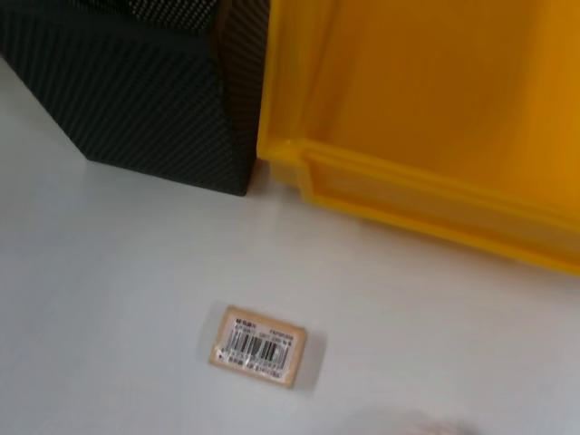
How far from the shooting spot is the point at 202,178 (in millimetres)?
226

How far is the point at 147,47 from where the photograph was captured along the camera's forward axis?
0.144 metres

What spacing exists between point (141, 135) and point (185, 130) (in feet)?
0.073

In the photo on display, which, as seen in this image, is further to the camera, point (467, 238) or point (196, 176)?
point (196, 176)

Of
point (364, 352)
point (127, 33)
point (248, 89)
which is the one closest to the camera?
point (127, 33)

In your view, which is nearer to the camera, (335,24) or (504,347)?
(504,347)

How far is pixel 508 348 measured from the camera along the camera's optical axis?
0.706 ft

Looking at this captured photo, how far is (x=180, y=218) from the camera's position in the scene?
0.233 m

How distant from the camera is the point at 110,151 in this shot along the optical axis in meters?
0.225

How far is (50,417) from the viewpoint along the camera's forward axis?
0.206 metres

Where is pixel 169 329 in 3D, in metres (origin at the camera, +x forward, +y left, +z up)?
(0.217, 0.050, -0.044)

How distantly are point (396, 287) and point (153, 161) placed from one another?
0.111 meters

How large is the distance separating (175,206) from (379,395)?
0.113 metres

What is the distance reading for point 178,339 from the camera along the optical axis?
0.708 ft

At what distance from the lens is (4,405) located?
0.682 ft

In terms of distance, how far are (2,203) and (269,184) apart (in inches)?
4.46

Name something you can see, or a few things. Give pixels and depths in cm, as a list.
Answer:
- eraser (258, 346): 20.3 cm
- pen holder (137, 82): 16.3 cm

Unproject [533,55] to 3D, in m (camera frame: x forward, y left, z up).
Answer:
(0.256, -0.110, 0.076)
